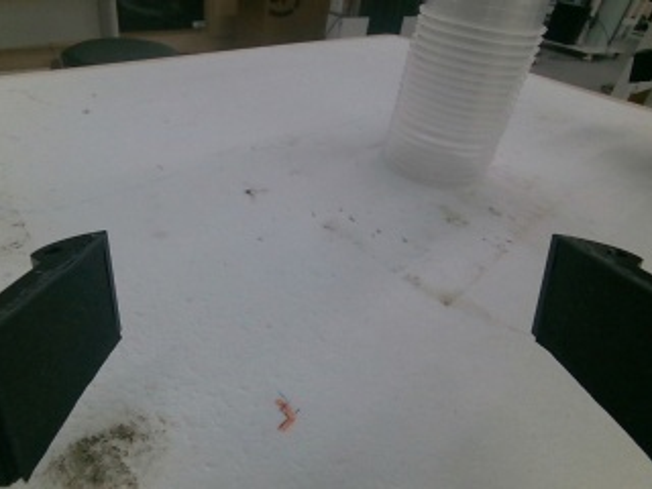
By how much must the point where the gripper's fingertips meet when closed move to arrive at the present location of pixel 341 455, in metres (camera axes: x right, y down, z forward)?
(0.005, 0.056, 0.021)

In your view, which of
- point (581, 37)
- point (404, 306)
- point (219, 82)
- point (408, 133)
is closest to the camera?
point (404, 306)

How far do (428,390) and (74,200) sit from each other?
189 mm

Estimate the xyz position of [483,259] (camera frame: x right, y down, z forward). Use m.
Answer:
(0.080, 0.008, 0.233)

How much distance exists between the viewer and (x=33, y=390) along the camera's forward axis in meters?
0.061

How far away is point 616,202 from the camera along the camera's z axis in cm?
31.5

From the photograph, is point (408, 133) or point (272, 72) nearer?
point (408, 133)

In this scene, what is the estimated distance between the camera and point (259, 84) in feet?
1.346

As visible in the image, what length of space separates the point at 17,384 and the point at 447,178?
10.37 inches

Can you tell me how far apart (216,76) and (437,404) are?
36.1cm

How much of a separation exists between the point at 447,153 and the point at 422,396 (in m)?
0.164

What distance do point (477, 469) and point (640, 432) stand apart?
74 millimetres

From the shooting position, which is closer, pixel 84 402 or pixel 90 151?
pixel 84 402

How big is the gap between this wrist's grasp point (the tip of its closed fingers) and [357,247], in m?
0.111

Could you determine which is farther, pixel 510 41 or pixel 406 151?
pixel 406 151

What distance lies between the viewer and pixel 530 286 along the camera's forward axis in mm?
221

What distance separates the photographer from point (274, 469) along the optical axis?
12.7cm

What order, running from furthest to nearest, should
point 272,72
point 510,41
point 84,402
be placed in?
1. point 272,72
2. point 510,41
3. point 84,402

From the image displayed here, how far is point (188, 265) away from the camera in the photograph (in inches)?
7.52

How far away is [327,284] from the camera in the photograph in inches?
7.75

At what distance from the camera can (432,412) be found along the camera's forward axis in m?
0.153

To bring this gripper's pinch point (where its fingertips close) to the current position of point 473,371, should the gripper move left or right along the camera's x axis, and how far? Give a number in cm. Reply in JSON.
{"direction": "right", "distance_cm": 5.6}

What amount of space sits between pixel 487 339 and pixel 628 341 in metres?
0.111

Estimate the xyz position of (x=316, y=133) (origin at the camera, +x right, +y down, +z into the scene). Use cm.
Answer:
(-0.8, -8.3, 33.4)

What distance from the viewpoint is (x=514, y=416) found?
0.520ft

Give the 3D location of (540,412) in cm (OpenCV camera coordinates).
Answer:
(7.5, 5.9, 16.2)

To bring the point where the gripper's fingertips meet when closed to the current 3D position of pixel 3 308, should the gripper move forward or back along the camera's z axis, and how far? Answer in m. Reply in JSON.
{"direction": "back", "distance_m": 0.056}
